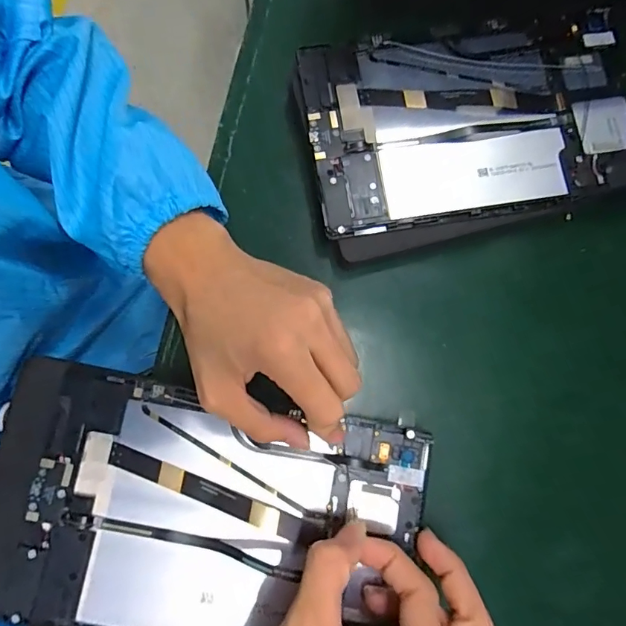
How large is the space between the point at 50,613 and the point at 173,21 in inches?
75.85

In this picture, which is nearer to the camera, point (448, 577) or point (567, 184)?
point (448, 577)

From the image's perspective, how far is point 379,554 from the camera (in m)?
0.27

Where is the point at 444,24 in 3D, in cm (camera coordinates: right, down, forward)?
(9.9, -22.0, 34.8)

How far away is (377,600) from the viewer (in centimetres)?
27.3

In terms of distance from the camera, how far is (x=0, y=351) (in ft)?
0.85

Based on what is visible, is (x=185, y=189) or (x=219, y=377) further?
(x=185, y=189)

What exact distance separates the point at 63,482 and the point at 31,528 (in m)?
0.03

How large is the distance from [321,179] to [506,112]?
0.15 meters

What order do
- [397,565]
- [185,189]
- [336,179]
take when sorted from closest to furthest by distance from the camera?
[397,565], [185,189], [336,179]

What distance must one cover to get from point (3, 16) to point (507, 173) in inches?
13.29

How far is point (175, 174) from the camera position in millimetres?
292

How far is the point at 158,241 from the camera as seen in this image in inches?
11.21

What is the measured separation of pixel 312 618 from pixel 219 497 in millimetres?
89

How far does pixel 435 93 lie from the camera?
1.119ft

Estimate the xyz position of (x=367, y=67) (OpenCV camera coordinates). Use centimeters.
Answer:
(4.0, -18.3, 34.0)

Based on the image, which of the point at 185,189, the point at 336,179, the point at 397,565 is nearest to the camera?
the point at 397,565

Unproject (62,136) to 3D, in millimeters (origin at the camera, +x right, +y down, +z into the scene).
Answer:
(-156, -110, 279)

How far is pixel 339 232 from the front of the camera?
319 mm

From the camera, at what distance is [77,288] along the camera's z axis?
1.123 feet

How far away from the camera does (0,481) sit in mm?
279

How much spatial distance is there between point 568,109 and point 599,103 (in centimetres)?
2.5

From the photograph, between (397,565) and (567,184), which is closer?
(397,565)
